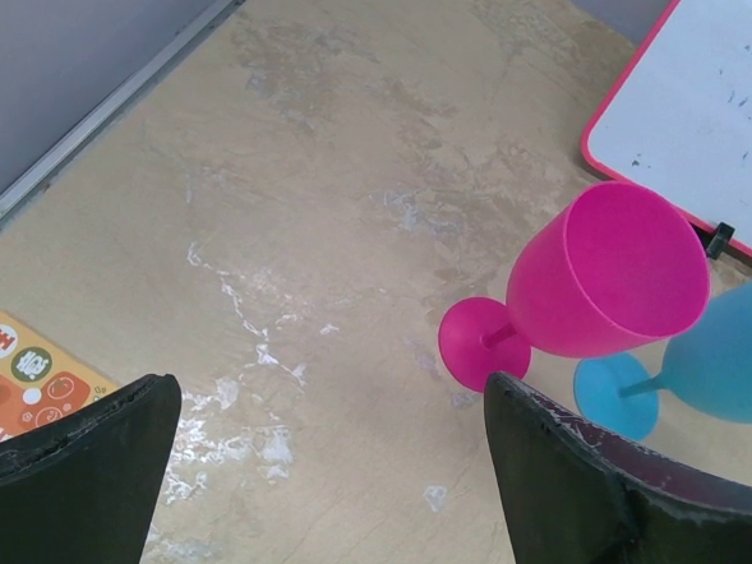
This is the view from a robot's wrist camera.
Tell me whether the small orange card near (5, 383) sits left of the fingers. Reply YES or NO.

YES

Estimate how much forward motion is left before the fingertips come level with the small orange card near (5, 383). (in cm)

9.5 centimeters

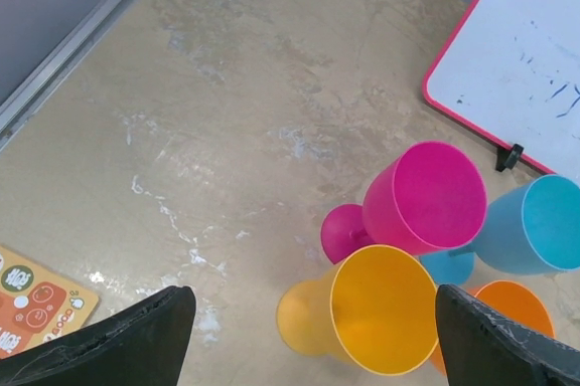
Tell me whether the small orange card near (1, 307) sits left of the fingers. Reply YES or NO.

YES

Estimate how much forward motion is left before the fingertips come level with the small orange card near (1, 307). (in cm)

9.6 centimeters

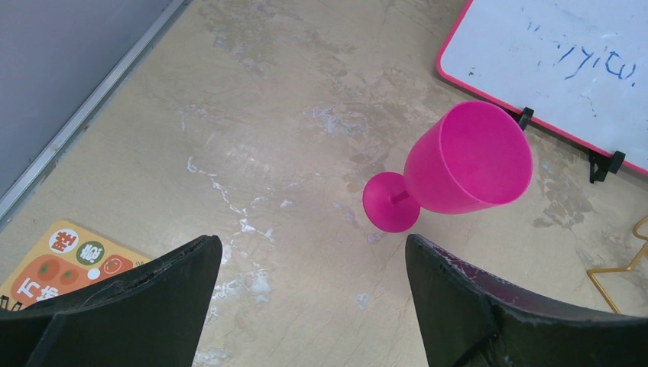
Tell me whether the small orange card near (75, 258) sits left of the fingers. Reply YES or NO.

YES

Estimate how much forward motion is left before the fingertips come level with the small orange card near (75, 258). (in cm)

6.9 centimeters

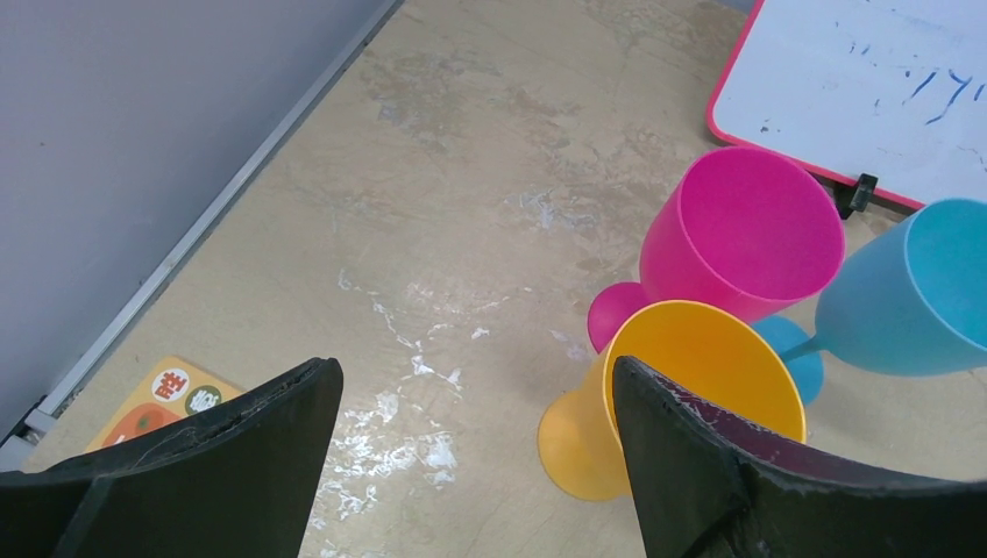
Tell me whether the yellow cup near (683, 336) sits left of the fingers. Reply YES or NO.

NO

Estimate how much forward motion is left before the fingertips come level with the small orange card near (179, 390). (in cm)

8.5 centimeters

